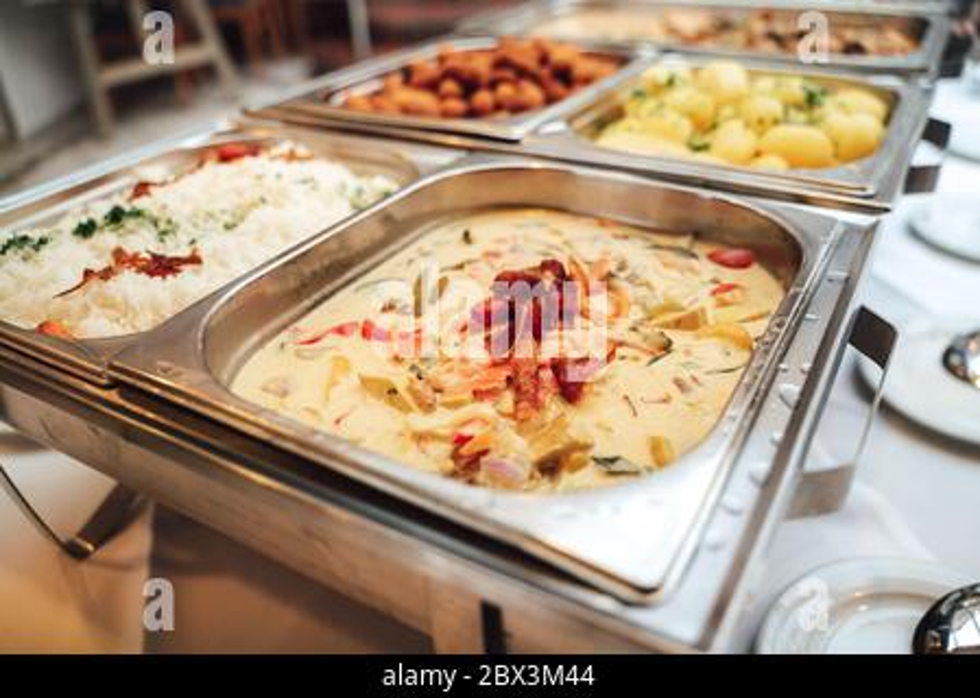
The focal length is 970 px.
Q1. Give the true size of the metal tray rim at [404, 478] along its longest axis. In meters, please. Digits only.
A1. 0.257

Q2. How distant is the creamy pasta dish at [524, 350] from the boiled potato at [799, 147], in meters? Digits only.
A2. 0.297

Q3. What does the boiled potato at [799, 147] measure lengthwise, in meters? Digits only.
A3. 0.051

